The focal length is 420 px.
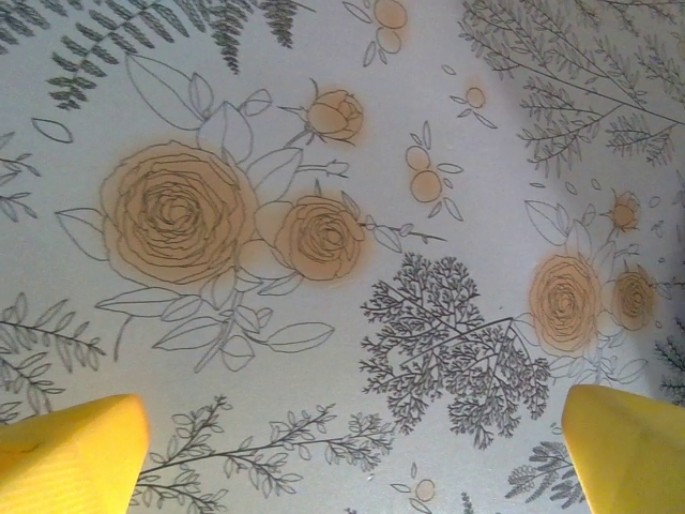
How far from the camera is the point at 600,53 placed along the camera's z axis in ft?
0.609

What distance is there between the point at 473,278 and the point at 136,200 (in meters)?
0.112

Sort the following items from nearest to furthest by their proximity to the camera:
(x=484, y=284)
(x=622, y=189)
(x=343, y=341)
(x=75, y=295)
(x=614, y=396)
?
(x=614, y=396)
(x=75, y=295)
(x=343, y=341)
(x=484, y=284)
(x=622, y=189)

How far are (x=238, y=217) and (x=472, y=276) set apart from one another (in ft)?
0.278

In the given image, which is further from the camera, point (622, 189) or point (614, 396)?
point (622, 189)

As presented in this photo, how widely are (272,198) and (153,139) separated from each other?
3.6 cm

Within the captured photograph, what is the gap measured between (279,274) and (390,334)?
41 mm

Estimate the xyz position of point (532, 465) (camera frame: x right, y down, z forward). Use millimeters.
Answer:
(70, 78, 156)

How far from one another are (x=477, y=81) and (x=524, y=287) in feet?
0.264

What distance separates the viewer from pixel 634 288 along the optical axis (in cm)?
18.5

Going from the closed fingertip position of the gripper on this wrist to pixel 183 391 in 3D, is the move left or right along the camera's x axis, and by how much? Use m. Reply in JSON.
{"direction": "left", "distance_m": 0.046}

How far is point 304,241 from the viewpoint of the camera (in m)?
0.127

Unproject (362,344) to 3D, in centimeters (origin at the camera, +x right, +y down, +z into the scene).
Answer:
(0.5, 2.7, 13.2)

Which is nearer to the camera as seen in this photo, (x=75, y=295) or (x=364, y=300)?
(x=75, y=295)

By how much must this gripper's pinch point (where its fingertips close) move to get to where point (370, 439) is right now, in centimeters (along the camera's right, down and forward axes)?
(0.6, 2.3, 3.8)

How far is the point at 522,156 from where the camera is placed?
164 millimetres

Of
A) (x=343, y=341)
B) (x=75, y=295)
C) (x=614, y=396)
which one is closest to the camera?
(x=614, y=396)

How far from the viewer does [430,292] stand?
0.470 feet

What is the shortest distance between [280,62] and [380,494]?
0.139 m

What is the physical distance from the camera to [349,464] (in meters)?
0.128

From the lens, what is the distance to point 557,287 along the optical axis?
16.6 centimetres

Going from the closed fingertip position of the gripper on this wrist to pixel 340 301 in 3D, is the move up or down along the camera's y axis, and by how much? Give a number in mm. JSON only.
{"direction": "up", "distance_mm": 21}

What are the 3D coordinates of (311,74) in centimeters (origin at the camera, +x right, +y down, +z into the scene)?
(-1.1, -5.8, 13.2)

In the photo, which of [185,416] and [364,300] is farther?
[364,300]

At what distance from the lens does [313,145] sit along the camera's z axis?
5.13 inches

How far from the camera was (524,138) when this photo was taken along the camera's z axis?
16.5 cm

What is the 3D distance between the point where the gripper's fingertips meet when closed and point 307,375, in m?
0.034
